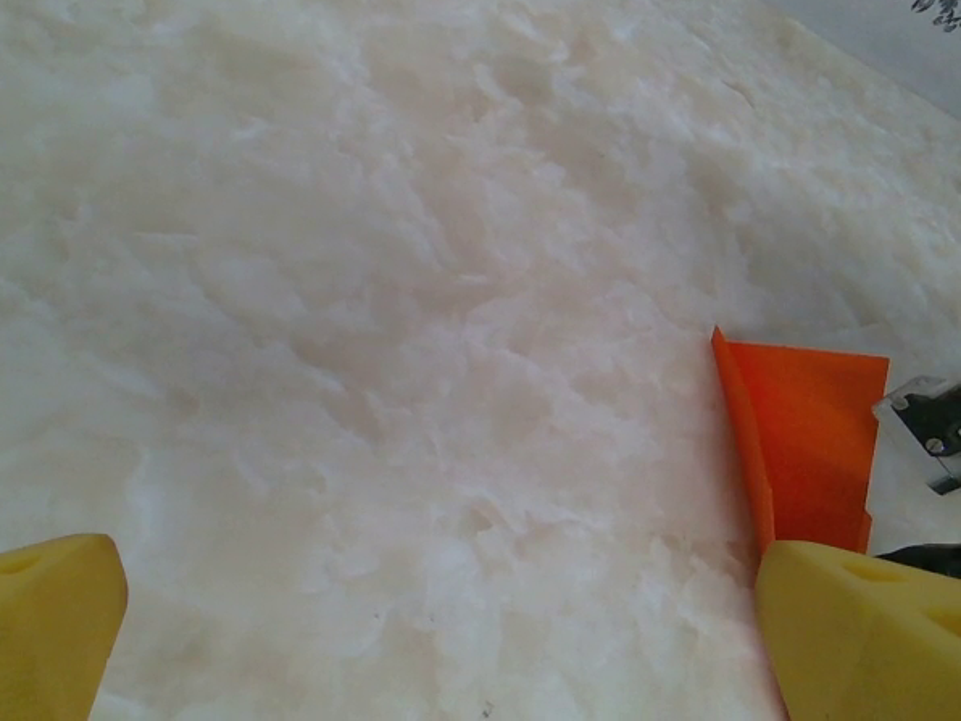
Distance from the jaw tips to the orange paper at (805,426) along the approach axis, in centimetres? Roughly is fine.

19 centimetres more.

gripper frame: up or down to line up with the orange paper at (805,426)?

It's down in the gripper's frame.

